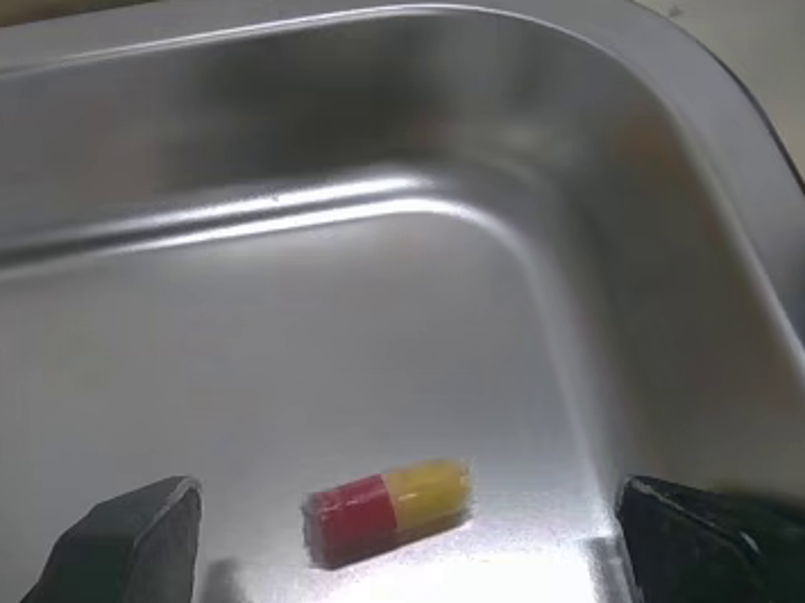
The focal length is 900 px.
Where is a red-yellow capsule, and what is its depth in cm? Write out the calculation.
Position in the image: (388, 508)
Endpoints: (304, 538), (467, 484)
Size in the image = √((467 - 304)² + (538 - 484)²) = 172 px
Actual size ≈ 2.3 cm
Depth = focal length · actual size / size in the image = 900 · 2.3 / 172 = 12.0 cm
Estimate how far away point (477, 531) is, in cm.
11.7
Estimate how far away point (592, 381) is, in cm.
12.4
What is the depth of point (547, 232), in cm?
13.5
